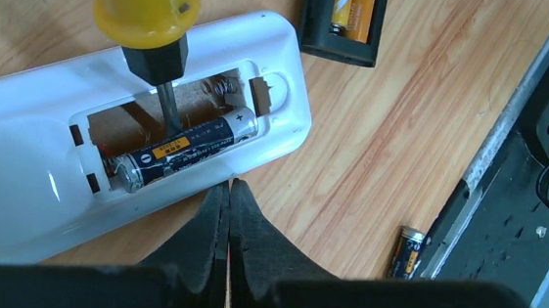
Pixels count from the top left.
> Can you estimate how long the battery located at 145,165 is? No need to be exact.
about 0.04 meters
> Of the battery located at 145,165 and the screwdriver located at 147,4, which has the smaller depth?
the screwdriver
